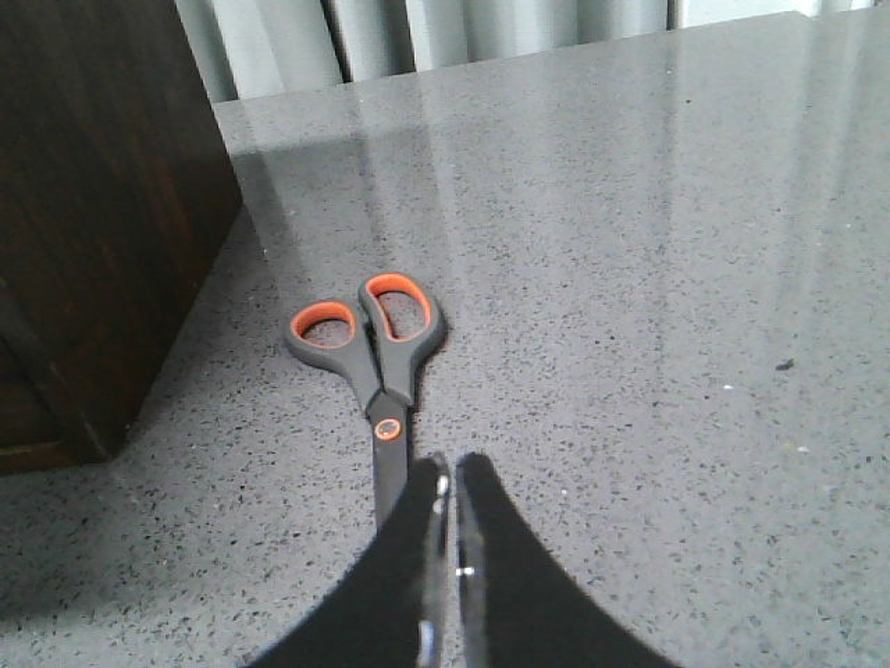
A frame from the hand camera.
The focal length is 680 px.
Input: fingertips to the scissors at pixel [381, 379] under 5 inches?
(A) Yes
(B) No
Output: B
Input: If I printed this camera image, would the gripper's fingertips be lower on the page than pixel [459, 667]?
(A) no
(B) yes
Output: A
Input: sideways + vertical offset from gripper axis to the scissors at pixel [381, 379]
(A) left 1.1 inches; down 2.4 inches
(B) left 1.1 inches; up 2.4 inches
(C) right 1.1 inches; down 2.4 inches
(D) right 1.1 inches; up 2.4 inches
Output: A
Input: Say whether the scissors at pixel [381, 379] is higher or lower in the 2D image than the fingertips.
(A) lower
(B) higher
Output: B
